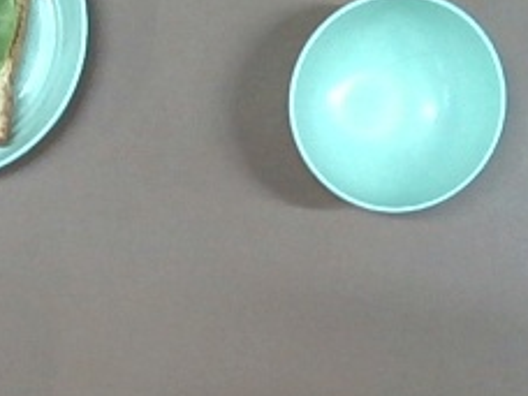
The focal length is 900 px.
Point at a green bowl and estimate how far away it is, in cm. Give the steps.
Location: (397, 79)
Edges: (290, 101), (503, 101)
Size in the image = 503 − 290 = 213 px
True size ≈ 13.4 cm
Depth = focal length × true size ÷ size in the image = 900 × 13.4 ÷ 213 = 56.6 cm
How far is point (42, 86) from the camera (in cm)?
59.5
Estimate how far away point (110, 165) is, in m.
0.611
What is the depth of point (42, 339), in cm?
62.4
